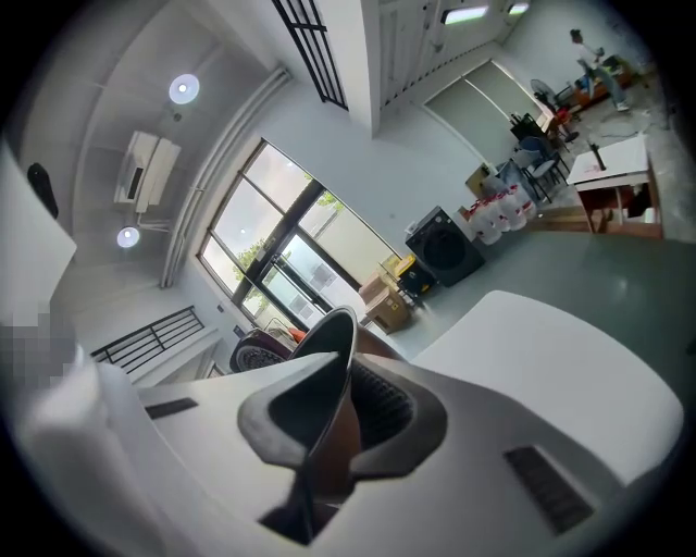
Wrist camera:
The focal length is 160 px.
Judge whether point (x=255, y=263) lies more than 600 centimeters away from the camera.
No
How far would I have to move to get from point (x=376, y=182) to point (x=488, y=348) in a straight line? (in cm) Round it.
277 centimeters
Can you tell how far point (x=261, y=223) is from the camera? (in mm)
3207 millimeters
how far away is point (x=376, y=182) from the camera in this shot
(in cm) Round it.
249 centimeters
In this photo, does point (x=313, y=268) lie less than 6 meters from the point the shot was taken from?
Yes
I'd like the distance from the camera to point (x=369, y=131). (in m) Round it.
2.15 meters
